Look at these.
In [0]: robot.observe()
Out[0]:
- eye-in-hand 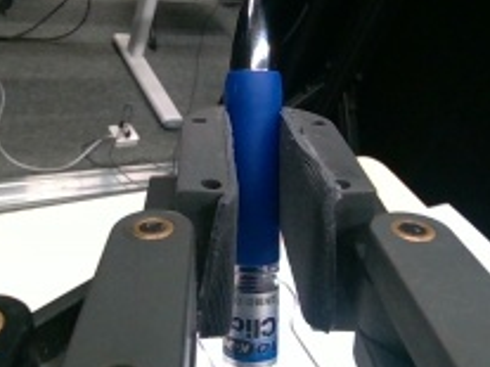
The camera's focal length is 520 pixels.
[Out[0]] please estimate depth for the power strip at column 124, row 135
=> 1.42 metres
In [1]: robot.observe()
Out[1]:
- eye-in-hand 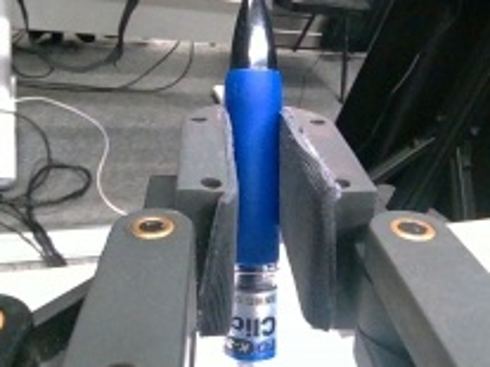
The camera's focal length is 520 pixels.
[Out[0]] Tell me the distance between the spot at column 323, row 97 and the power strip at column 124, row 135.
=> 0.56 metres
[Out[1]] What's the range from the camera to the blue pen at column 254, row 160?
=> 0.12 metres
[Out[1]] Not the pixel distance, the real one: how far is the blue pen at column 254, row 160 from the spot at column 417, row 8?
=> 1.12 metres
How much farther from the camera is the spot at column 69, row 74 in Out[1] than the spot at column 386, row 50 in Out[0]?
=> 0.40 metres
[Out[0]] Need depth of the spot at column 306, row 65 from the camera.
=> 1.31 metres
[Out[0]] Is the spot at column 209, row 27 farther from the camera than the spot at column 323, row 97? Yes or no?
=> Yes
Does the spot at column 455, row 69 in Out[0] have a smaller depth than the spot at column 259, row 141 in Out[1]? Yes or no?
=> No
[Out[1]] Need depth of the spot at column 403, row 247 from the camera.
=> 0.07 metres
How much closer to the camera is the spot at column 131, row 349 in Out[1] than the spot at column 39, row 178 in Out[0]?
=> 1.16 metres
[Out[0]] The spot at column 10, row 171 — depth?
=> 1.20 metres
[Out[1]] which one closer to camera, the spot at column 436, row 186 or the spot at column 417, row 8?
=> The spot at column 417, row 8
